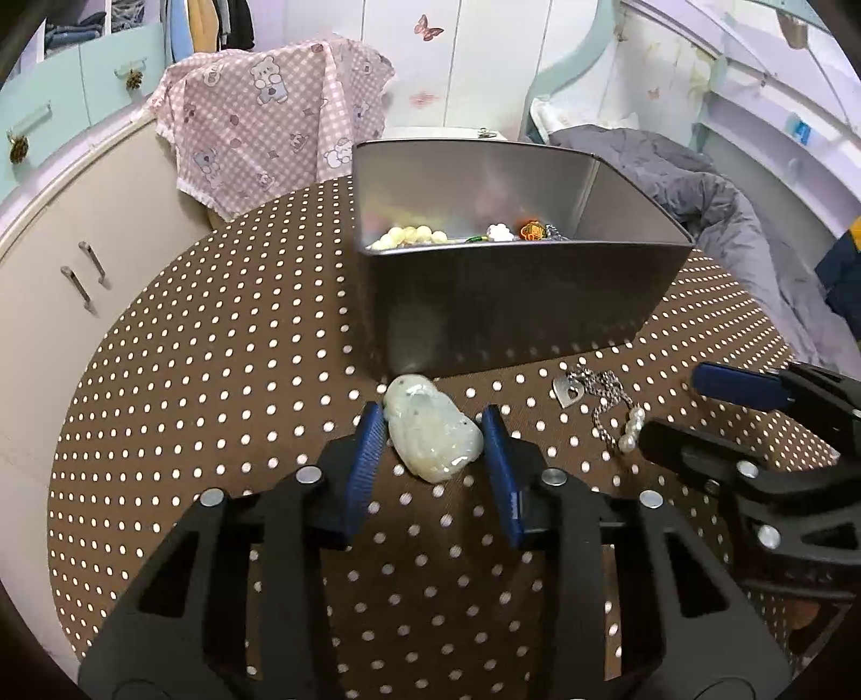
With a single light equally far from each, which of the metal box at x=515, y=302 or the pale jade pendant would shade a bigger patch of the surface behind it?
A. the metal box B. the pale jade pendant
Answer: A
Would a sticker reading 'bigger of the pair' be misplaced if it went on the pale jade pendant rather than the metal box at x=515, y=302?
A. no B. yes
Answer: B
